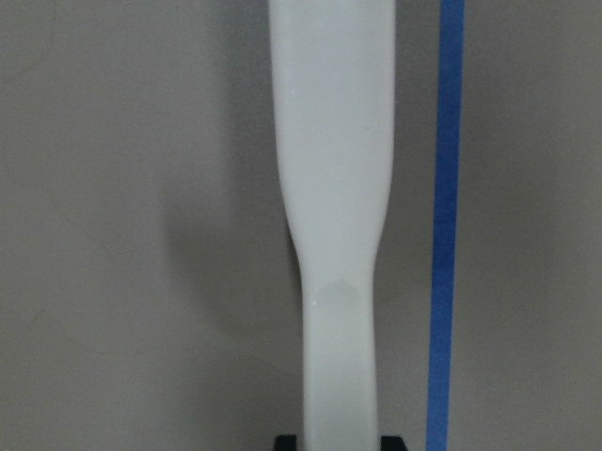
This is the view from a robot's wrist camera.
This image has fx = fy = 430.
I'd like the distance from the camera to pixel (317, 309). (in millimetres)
~131 mm
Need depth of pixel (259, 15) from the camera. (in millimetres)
~181 mm
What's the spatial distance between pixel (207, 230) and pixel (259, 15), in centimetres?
~9.4 cm
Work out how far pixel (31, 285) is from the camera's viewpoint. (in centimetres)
~20.0 cm
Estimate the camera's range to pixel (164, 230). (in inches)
~7.7 in
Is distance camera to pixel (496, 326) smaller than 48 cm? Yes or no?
Yes
